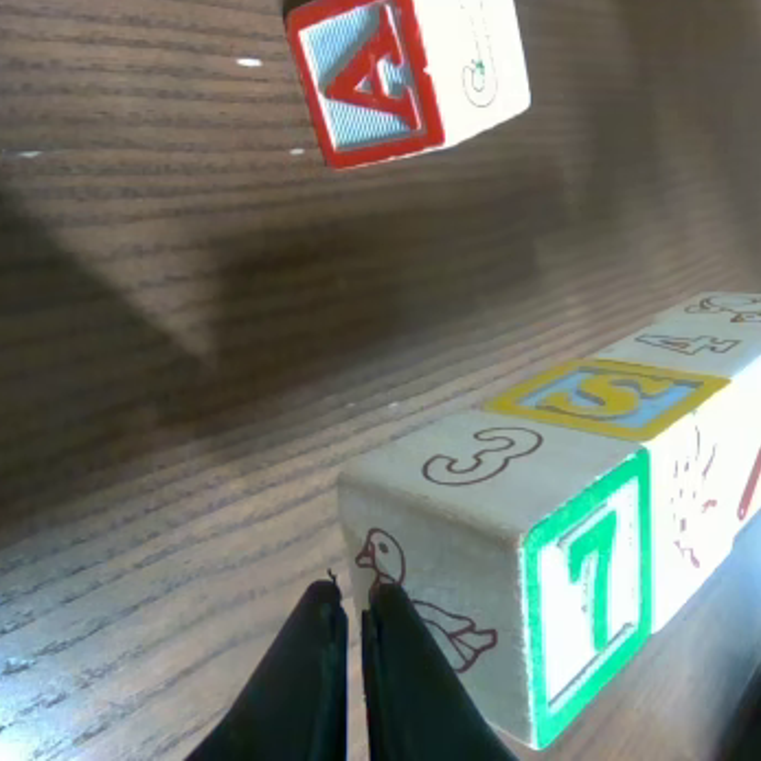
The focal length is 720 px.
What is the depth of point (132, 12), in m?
0.110
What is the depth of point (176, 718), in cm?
12.5
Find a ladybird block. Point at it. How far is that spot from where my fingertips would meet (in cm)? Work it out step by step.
Where the fingertips would meet: pixel (350, 620), depth ~ 9.5 cm
Ladybird block: pixel (404, 44), depth ~ 11.7 cm
Forward = object depth - fingertip depth = 11.7 - 9.5 = 2.2 cm
Right of the fingertips ~ 0.9 cm
Down from the fingertips ~ -8.7 cm
Distance = sqrt(forward**2 + right**2 + down**2) = sqrt(2.2**2 + 0.9**2 + (-8.7)**2) = 9.0 cm
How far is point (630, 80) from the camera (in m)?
0.241
